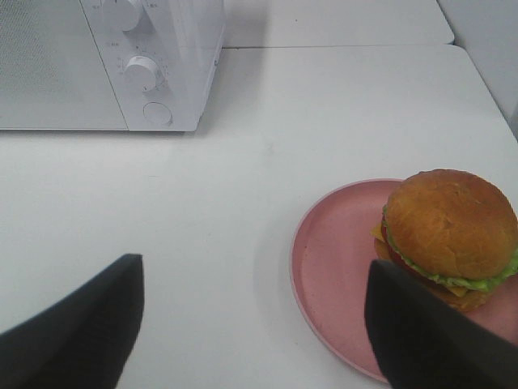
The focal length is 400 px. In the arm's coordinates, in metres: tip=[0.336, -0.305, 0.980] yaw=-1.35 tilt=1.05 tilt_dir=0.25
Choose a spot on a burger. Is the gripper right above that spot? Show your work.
Burger: pixel (449, 234)
Spot straight below the gripper: below the image
Gap right in the image ≈ 0.131 m
Gap up in the image ≈ 0.100 m
Image right, in the arm's axes = (cos(yaw), sin(yaw)) = (cos(-1.35), sin(-1.35)) = (0.219, -0.976)
Image up, in the arm's axes = (-sin(yaw), cos(yaw)) = (0.976, 0.219)
Move = gap right × image right + gap up × image up = 0.131 × (0.219, -0.976) + 0.100 × (0.976, 0.219) = (0.126, -0.106) m
New position = tip + move = (0.336, -0.305) + (0.126, -0.106) = (0.462, -0.411) m
Distance to move = √(0.126² + (-0.106)²) = 0.165 m
Lined up (within 0.02 m)? 0.165 ≥ 0.02, so no
